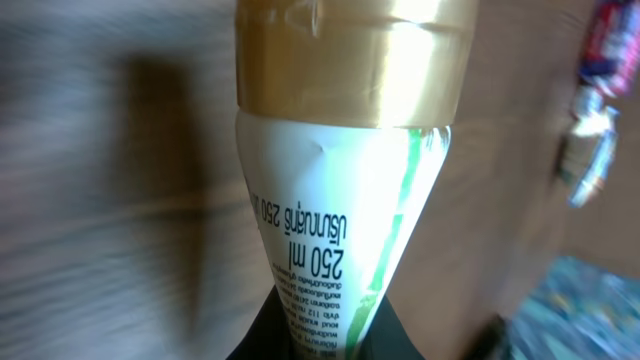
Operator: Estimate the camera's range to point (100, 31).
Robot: ~11.3 centimetres.
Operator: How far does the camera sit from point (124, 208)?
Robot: ~13.1 centimetres.
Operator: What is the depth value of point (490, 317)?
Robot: ~54.1 centimetres.
